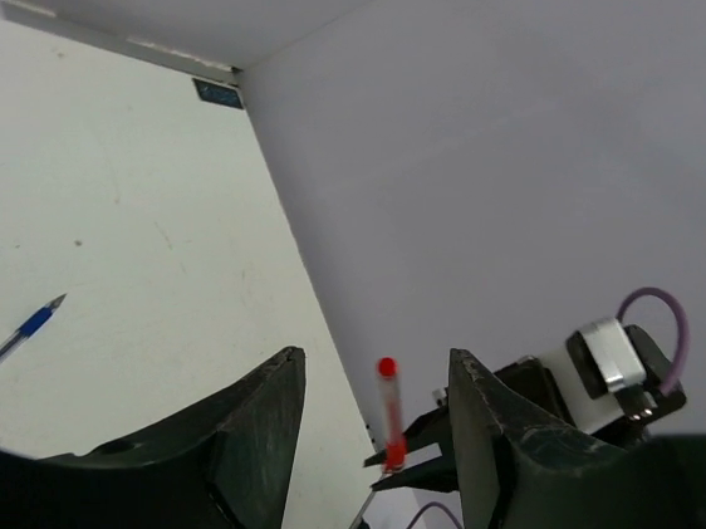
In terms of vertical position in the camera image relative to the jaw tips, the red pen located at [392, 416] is further down.
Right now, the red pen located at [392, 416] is 10 centimeters from the gripper tips.
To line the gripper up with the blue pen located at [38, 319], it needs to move 29 centimeters to the left.
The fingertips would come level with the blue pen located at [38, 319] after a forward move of 16 centimeters.
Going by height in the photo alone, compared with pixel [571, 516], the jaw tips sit higher.
